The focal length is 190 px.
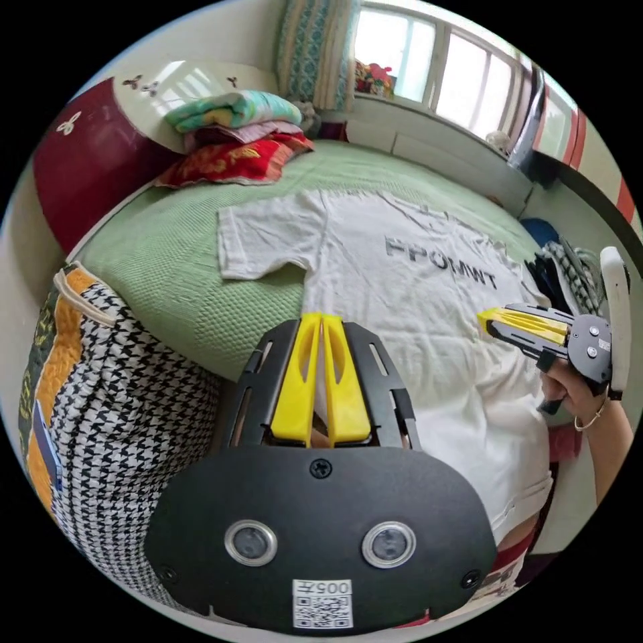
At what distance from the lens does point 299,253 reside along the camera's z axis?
0.27 m

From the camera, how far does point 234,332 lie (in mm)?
217

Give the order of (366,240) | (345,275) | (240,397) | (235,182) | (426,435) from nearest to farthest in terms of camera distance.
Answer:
(240,397)
(426,435)
(345,275)
(366,240)
(235,182)

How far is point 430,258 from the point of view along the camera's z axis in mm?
308

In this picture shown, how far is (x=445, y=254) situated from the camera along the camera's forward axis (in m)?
0.32

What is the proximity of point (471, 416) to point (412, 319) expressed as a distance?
16.0cm

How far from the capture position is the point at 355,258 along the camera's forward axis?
27.7 cm

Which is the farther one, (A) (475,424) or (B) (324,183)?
(B) (324,183)

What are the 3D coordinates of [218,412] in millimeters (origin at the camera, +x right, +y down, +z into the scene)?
(-356, 283, 532)

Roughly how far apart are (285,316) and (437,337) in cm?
20.5

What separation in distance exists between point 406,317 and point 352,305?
77 mm

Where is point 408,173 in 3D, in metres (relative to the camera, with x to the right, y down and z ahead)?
(0.433, -0.793, 0.721)

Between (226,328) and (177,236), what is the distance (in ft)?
0.77

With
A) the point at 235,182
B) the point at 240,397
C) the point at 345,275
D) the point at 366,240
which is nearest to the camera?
the point at 240,397

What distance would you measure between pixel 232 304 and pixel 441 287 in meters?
0.32

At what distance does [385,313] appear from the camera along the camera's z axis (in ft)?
0.79

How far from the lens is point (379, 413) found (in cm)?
6.8

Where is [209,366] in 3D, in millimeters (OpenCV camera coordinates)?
(-159, 54, 227)

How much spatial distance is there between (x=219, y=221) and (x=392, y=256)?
1.093 feet

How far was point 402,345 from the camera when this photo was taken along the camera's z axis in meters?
0.22

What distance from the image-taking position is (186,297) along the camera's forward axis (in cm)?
21.9

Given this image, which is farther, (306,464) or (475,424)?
(475,424)

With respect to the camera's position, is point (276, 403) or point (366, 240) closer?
point (276, 403)
